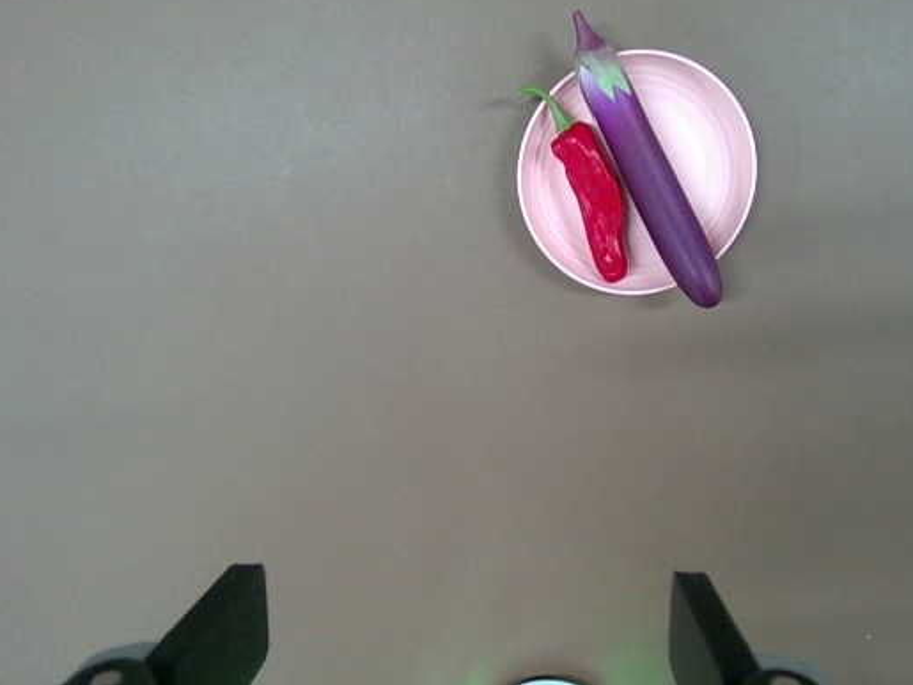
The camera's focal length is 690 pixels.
**how far should the hand go to the side and up or down to be in front of the red chili pepper
In inches, please. Number only. Use signs: + is right and down.**
[3, -7]

**How far is the purple eggplant laterally from where the fingertips are in inches? Number only. Use signs: + is right.**
5

**How far forward along the gripper's pointing direction does the purple eggplant sit relative to the gripper's fingertips in inches? Number only.**
15

